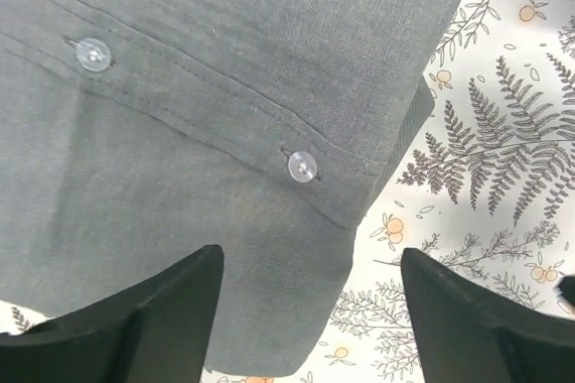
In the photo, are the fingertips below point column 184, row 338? No.
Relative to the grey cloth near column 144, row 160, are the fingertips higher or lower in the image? In the image, the fingertips appear lower than the grey cloth near column 144, row 160.
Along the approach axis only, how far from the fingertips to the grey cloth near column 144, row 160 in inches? About 1.9 inches along the axis.
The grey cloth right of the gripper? No.
